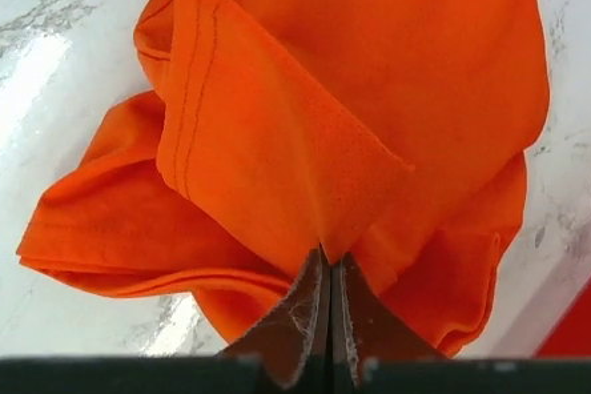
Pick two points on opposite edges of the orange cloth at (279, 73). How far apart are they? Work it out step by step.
Physical size ~ 22.4 cm
Endpoints: (138, 24), (521, 158)
Apparent size = sqrt((521 - 138)**2 + (158 - 24)**2) = 406 px
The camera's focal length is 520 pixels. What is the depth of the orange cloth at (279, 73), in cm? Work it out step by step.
Distance = focal length * physical size / apparent size = 520 * 22.4 / 406 = 28.7 cm
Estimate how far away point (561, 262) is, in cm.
34.1
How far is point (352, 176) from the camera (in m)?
0.143
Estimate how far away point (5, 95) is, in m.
0.251
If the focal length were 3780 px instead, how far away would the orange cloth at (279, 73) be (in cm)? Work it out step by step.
Distance = focal length * physical size / apparent size = 3780 * 22.4 / 406 = 208.6 cm
